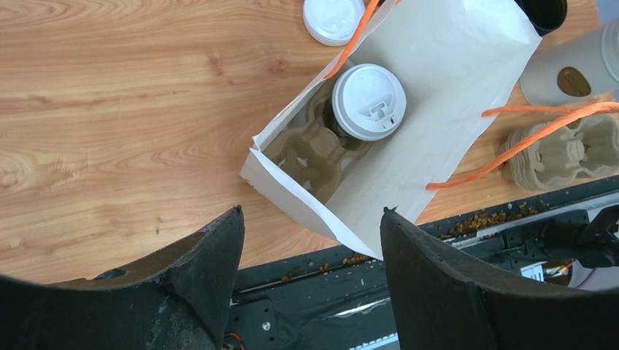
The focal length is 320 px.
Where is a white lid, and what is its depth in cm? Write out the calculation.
Position in the image: (368, 100)
Edges: (341, 75), (395, 129)
Apparent size = √((395 - 341)² + (129 - 75)²) = 76 px
Physical size ≈ 8.6 cm
Distance = focal length · physical size / apparent size = 320 · 8.6 / 76 = 36.2 cm
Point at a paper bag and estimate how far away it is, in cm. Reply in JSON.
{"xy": [454, 45], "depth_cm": 28.5}
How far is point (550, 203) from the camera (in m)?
0.596
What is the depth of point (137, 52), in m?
0.411
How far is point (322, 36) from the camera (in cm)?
45.8
